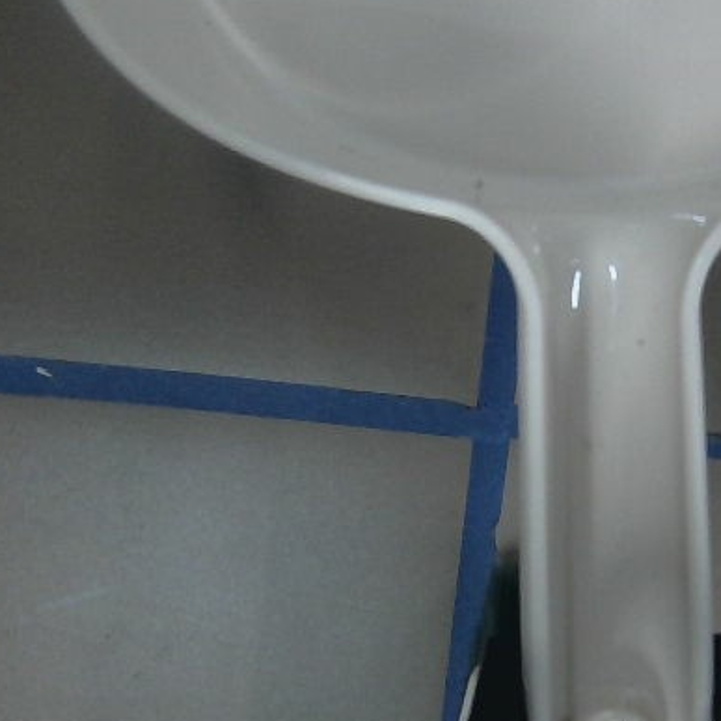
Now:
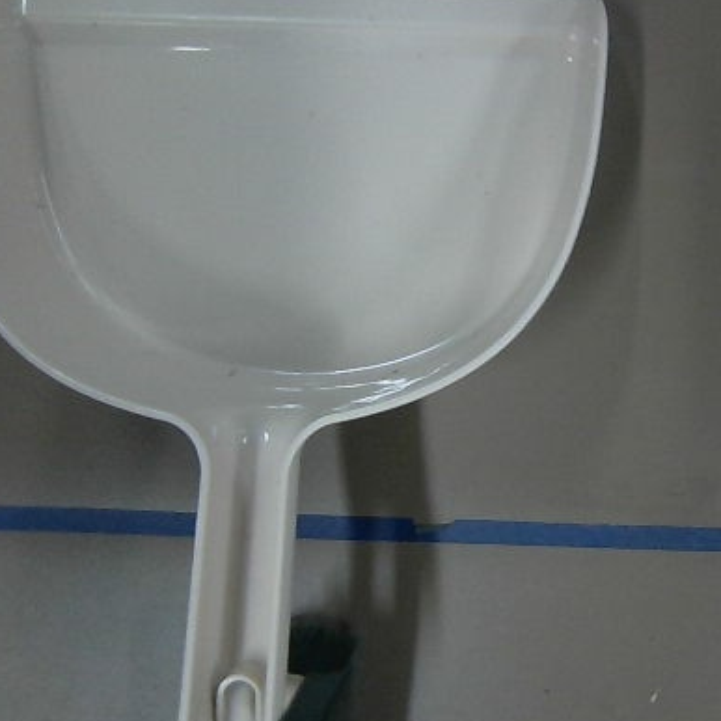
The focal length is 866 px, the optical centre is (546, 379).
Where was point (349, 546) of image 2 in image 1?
hidden
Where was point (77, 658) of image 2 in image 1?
[182, 590]
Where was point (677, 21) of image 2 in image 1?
out of view
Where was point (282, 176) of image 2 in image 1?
out of view
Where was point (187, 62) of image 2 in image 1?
out of view
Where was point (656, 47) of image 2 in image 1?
out of view
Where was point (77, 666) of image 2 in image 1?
[182, 601]
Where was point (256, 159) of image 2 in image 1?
out of view
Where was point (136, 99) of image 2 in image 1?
out of view
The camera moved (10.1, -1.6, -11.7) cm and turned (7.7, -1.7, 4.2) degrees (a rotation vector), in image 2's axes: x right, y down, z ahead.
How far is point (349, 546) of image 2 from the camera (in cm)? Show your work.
Match in image 1: hidden, so can't triangulate
Depth ≈ 34.9 cm
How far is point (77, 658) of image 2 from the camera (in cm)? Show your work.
Match in image 1: (182, 590)
Lens distortion: small
Without the rotation = (182, 590) rotated by (-7.7, 1.7, -4.2) degrees = (217, 741)
Shift in x = 217 − 77 = 140 px
Pixels from centre = 217 − 546 = -329 px
Depth = (focal length × move right − pixels from centre × move ahead) / shift = (866 × 10.1 − (-329) × (-11.7)) / 140 = (8746.6 − 3849.3) / 140 = 4897.3 / 140 = 35.0 cm
